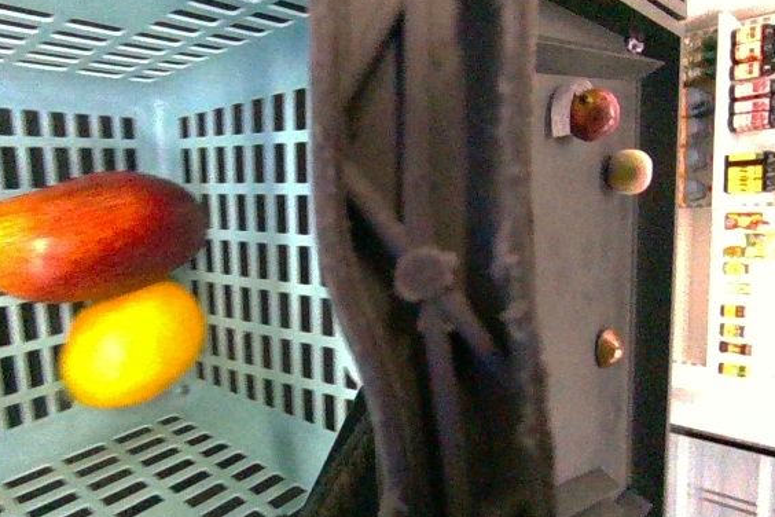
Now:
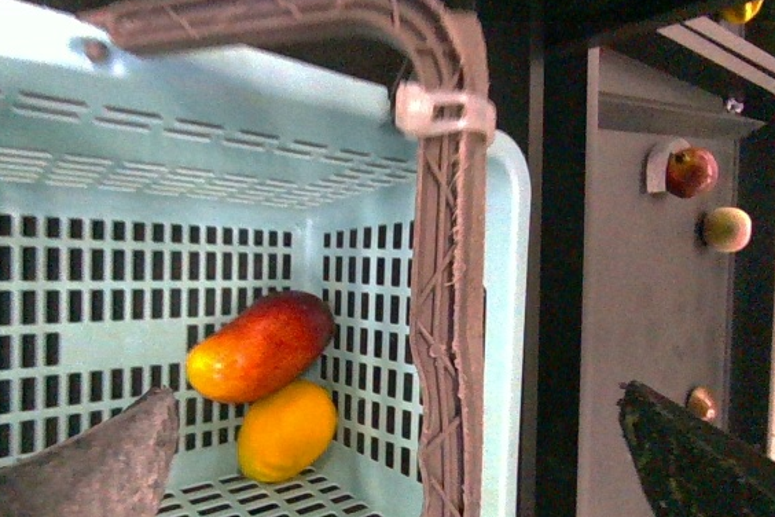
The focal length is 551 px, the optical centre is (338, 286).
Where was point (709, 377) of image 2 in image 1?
[616, 319]
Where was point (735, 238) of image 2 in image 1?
[638, 180]
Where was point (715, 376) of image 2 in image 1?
[621, 317]
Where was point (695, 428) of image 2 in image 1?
on the gripper
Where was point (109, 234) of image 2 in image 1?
out of view
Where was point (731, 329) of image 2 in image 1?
[636, 270]
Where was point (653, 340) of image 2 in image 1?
[562, 287]
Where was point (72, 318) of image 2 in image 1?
out of view
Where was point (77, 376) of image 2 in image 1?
out of view
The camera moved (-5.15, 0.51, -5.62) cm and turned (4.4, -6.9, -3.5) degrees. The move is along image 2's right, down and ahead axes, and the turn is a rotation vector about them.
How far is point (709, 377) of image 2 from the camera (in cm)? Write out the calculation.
Match in image 1: (616, 319)
Lens distortion: small
With the camera's turn undone = (616, 319) rotated by (-4.4, 6.9, 3.5) degrees = (704, 386)
Parallax in y = 386 - 377 = 9 px, too small to triangulate
Estimated depth: about 108.6 cm
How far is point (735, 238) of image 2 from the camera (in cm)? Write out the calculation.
Match in image 1: (638, 180)
Lens distortion: small
With the camera's turn undone = (638, 180) rotated by (-4.4, 6.9, 3.5) degrees = (732, 239)
Parallax in x = 732 - 735 = -3 px, too small to triangulate
Estimated depth: about 98.5 cm
